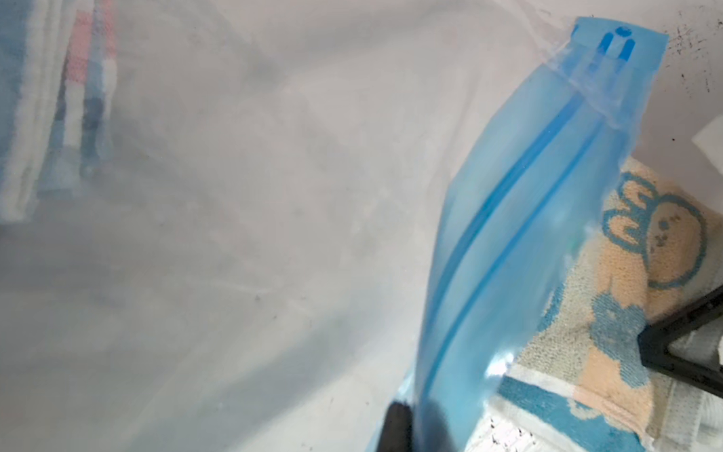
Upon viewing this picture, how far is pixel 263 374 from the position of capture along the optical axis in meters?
0.215

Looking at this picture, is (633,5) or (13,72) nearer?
(13,72)

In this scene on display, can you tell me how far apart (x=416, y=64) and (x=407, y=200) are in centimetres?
7.5

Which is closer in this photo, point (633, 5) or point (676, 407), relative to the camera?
point (676, 407)

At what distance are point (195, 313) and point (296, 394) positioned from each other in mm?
55

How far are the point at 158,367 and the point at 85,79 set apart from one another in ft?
0.406

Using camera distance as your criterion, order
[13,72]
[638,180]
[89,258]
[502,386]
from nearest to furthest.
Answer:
[13,72] < [89,258] < [502,386] < [638,180]

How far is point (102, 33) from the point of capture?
21.9 cm

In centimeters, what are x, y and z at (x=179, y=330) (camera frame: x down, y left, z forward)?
(4.0, 7.6, 21.1)

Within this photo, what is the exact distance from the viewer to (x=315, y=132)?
0.234 meters

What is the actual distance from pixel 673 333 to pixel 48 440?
280 millimetres

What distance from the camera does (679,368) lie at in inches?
8.96

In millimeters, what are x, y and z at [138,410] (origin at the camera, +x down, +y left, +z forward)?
(67, 88, 205)

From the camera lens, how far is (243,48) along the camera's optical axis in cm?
23.2

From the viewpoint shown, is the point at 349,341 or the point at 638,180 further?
the point at 638,180

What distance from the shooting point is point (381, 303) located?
0.752ft

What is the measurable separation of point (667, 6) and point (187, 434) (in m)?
0.385

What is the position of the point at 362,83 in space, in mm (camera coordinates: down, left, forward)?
(-73, -1, 243)

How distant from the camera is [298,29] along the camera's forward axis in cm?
23.9

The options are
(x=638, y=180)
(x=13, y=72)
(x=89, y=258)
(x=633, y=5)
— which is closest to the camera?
(x=13, y=72)

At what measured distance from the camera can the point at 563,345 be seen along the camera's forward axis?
237 mm

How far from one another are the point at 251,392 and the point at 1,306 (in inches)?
4.00

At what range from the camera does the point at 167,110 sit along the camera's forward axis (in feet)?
0.725
